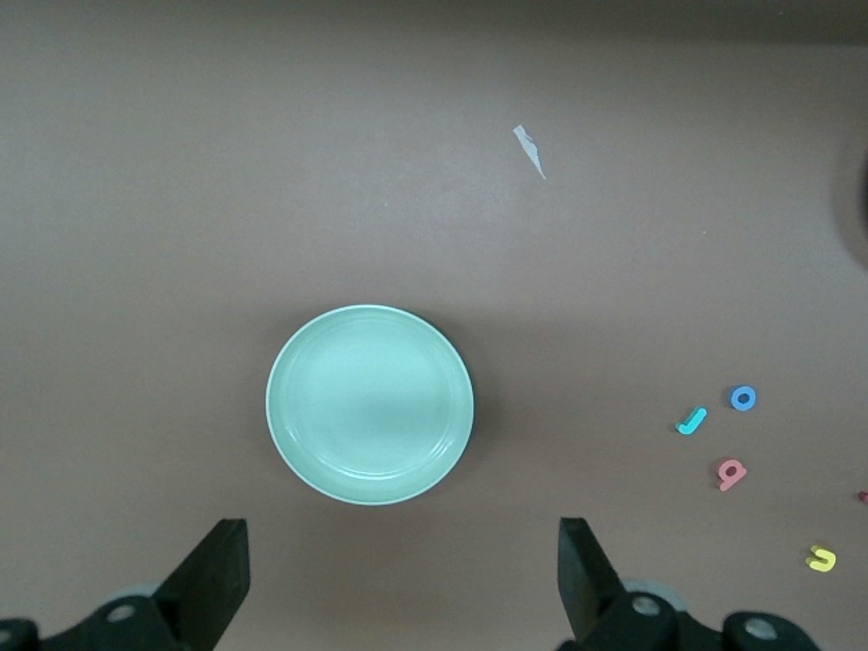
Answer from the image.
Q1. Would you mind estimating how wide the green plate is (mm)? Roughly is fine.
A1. Approx. 196 mm.

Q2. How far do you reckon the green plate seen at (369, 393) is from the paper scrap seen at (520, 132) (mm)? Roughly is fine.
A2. Approx. 286 mm.

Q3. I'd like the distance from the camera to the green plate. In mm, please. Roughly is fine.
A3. Approx. 518 mm.

